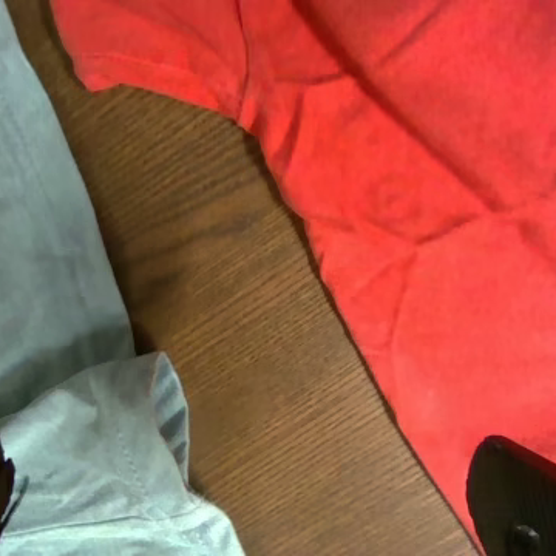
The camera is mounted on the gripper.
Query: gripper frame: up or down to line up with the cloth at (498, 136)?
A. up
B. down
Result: A
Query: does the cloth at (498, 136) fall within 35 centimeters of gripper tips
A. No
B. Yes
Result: B
